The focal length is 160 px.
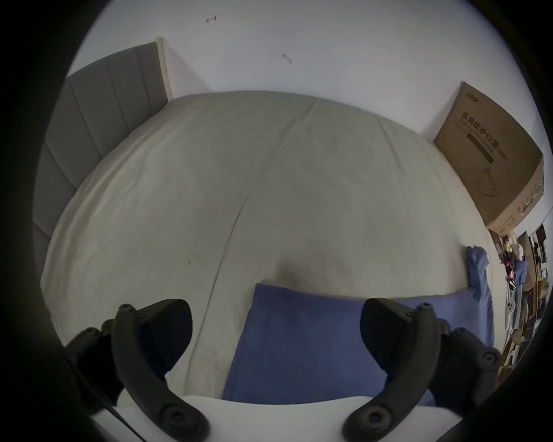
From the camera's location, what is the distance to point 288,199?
9.32 inches

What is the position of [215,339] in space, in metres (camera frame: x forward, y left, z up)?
(0.134, 0.065, -0.123)

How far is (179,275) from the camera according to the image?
0.17 m

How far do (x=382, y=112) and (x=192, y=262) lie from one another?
96.5 centimetres

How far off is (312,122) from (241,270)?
16.63 inches

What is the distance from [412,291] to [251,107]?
60.5 cm

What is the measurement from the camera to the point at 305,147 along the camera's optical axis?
315mm

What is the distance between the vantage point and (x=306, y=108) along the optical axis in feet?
1.49

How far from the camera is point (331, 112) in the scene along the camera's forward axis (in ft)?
1.53

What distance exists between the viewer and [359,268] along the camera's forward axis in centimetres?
18.7

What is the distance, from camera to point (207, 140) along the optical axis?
1.035ft

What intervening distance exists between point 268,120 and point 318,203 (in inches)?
11.44

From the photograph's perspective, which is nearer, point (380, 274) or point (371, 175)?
point (380, 274)

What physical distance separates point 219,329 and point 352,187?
288 mm

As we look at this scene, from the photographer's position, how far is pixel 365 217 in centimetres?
23.1

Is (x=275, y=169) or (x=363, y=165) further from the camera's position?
(x=363, y=165)

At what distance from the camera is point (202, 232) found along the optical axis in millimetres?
199

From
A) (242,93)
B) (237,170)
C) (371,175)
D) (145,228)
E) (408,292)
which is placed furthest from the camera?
(242,93)

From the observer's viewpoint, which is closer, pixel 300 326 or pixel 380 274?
pixel 300 326

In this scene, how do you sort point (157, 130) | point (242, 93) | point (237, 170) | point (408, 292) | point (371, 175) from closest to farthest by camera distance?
point (408, 292), point (237, 170), point (371, 175), point (157, 130), point (242, 93)

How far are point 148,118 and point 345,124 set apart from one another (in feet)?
2.48

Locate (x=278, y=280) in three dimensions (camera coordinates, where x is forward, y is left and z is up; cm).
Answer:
(17.5, -0.2, -6.6)

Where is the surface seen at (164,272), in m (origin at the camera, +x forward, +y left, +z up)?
(0.166, 0.140, -0.063)
